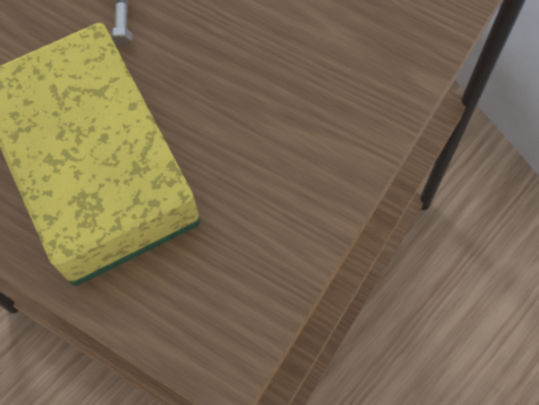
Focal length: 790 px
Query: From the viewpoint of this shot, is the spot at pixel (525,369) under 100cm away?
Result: yep
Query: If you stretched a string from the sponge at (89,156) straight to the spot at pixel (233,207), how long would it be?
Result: Looks like 6.7cm.
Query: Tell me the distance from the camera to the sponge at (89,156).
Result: That's 32.6cm.
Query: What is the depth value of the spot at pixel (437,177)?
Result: Around 71.5cm.
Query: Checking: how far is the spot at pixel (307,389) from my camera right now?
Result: I'd estimate 71.6cm.
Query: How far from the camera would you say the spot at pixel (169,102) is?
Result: Around 37.2cm.
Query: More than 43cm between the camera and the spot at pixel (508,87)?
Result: yep
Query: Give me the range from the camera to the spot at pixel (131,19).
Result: Somewhere near 38.9cm.
